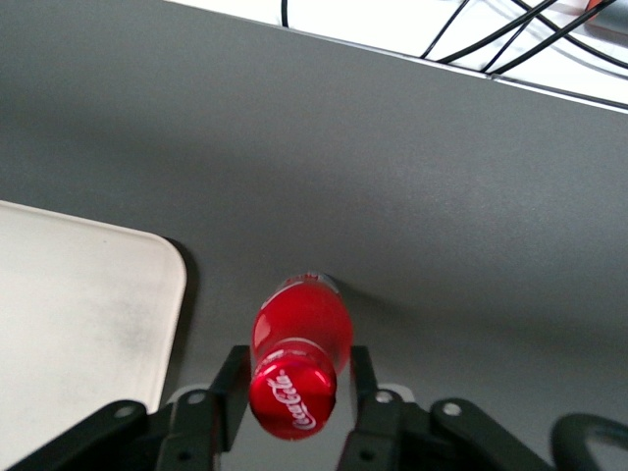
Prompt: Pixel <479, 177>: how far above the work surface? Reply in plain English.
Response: It's 0.0 centimeters up.

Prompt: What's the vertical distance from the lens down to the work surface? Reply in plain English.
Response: It's 30.0 centimeters up.

